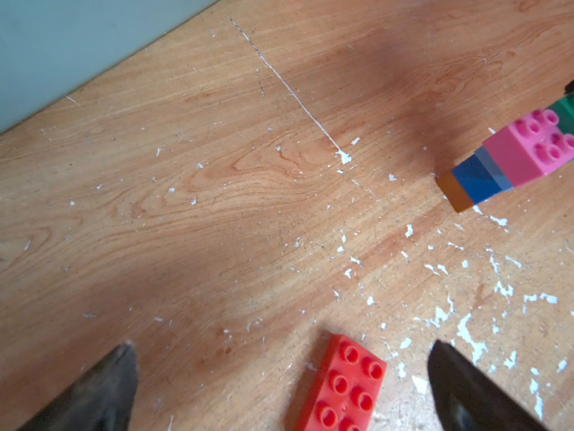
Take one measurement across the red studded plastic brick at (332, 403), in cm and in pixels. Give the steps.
Actual span ≈ 3.6 cm
Edge pixels: (310, 394), (370, 419)
Span in pixels = √((370 − 310)² + (419 − 394)²) = 65 px
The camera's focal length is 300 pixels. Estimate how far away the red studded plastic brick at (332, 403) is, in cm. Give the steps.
Depth = focal length × actual span / span in pixels = 300 × 3.6 / 65 = 16.6 cm
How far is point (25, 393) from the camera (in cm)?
15.7
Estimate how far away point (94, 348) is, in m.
0.170
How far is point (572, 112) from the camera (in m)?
0.187
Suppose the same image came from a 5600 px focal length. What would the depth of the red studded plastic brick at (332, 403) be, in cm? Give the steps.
Depth = focal length × actual span / span in pixels = 5600 × 3.6 / 65 = 310.2 cm
